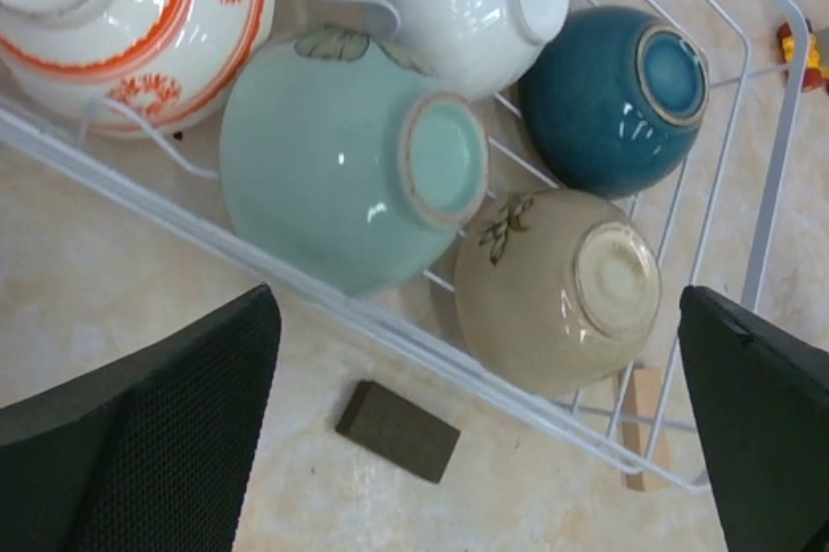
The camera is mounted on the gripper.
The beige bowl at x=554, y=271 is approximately 0.106 m in width.
